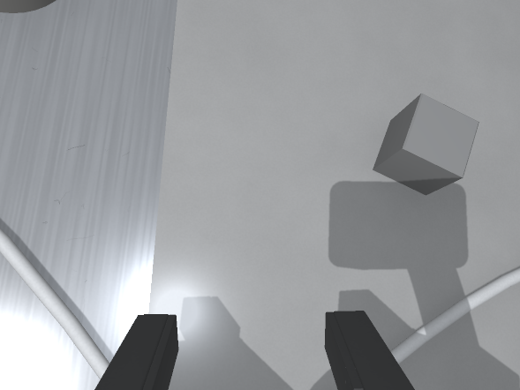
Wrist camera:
What is the lateral distance, with direction, from the gripper tips to the block at pixel (426,146)? Reply in plain English. Just about 6.3 centimeters right.
how far is the spot at pixel (498,202) off the gripper centerline, left or right? Reply in plain English. Roughly 10.6 centimeters right for the spot at pixel (498,202).
How far above or below the gripper's pointing line does the block at pixel (426,146) sit in the in-hand camera? Reply in plain English. About 4.6 centimeters up.
If the gripper were to line up with the spot at pixel (182,140), would it shift left or right? Reply in plain English. Left for the spot at pixel (182,140).
